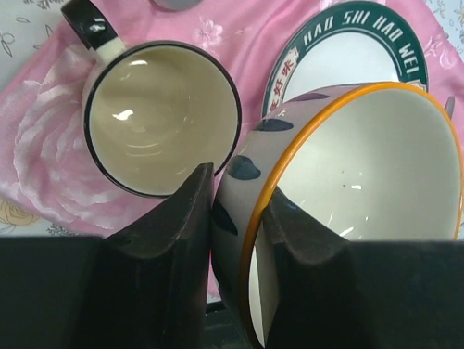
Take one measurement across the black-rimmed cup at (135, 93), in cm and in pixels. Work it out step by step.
True size ≈ 8.0 cm
Edges: (83, 104), (229, 76)
Apparent size = √((229 − 83)² + (104 − 76)²) = 149 px
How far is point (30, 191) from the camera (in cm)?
23.5
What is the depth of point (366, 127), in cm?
15.9
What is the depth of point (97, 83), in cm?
18.0
